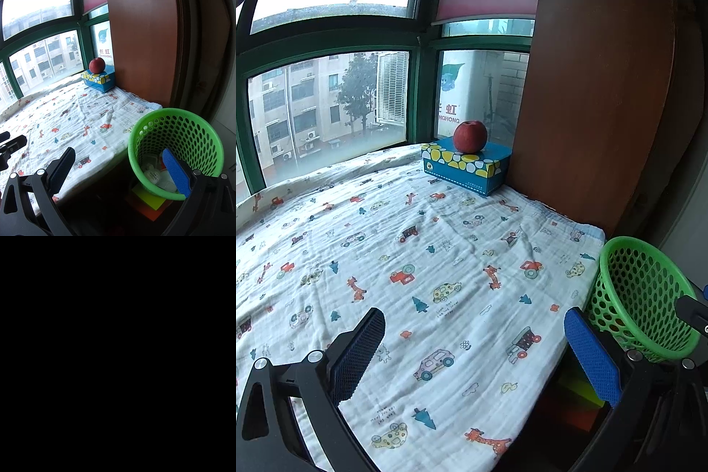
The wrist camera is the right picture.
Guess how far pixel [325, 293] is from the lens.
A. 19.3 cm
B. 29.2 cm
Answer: B
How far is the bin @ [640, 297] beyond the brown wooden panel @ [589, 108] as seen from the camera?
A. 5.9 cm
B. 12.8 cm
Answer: A
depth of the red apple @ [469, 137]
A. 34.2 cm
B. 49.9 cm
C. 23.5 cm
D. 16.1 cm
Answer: B
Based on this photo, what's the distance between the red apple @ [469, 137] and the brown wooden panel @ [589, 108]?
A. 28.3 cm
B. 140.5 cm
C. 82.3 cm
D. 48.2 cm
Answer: A
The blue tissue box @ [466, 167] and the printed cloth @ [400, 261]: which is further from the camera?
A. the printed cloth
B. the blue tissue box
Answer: B
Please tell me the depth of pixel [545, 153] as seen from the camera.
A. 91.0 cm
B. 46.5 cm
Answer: B
